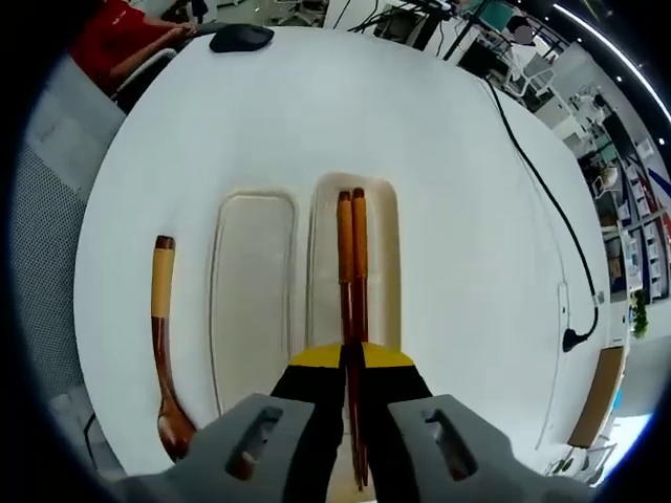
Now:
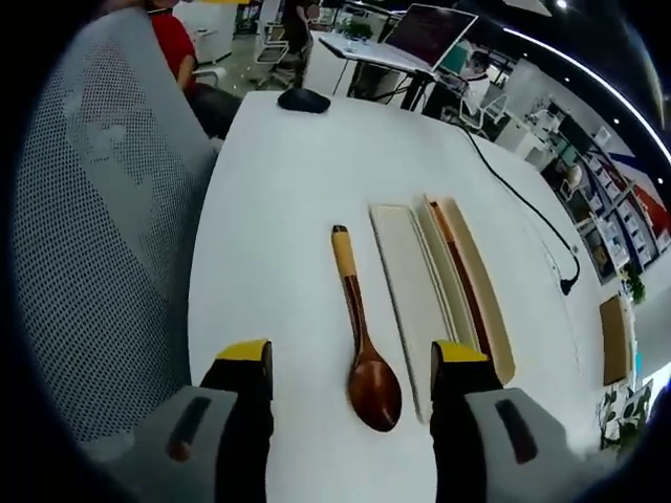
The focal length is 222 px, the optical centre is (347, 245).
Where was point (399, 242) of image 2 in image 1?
[248, 268]
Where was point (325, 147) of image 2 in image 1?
[222, 98]
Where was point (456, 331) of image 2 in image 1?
hidden
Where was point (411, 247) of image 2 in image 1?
[266, 280]
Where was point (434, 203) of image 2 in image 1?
[356, 192]
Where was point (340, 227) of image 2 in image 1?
[164, 241]
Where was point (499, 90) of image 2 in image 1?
[546, 65]
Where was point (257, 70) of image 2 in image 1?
[275, 10]
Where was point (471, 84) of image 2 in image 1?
[514, 46]
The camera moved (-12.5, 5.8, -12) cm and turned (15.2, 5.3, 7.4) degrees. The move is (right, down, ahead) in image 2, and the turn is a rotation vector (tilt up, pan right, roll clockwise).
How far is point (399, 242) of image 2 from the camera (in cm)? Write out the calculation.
Match in image 1: (248, 268)
Lens distortion: too large to triangulate
Depth ≈ 23.3 cm
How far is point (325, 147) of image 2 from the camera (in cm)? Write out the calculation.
Match in image 1: (222, 98)
Lens distortion: too large to triangulate
Depth ≈ 29.8 cm
